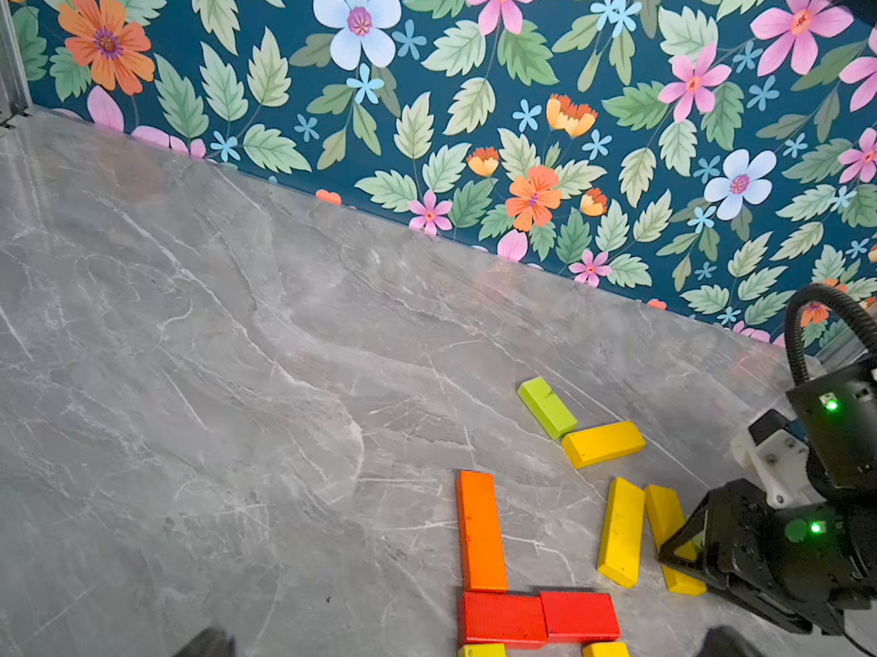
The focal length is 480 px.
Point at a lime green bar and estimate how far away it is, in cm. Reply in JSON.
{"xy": [544, 404], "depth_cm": 47.9}
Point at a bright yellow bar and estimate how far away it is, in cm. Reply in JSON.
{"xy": [621, 544], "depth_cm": 40.4}
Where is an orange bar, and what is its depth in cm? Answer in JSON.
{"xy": [482, 544], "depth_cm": 35.5}
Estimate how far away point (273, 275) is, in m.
0.474
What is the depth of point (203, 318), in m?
0.411
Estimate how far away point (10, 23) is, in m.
0.489
